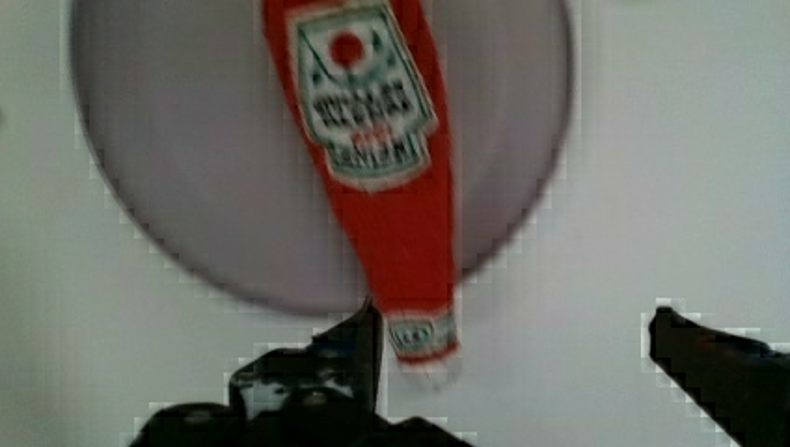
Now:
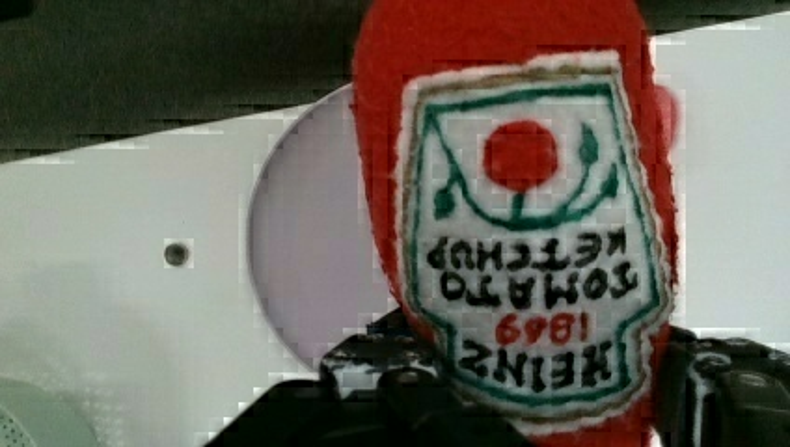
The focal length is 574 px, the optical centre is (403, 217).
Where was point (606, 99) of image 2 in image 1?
moved
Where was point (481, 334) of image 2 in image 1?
moved
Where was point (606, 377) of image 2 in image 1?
moved
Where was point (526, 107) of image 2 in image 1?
moved
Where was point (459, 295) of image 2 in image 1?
moved
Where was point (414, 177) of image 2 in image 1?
moved
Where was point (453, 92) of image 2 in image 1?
moved
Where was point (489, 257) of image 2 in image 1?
moved
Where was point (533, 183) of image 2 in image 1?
moved
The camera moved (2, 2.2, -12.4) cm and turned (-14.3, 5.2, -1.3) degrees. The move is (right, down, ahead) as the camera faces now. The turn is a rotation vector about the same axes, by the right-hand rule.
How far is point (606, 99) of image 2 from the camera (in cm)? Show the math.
Match in image 1: it moved, so can't triangulate
Estimated depth ≈ 11.9 cm
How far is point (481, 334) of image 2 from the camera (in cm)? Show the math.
Match in image 1: it moved, so can't triangulate
Estimated depth ≈ 11.9 cm
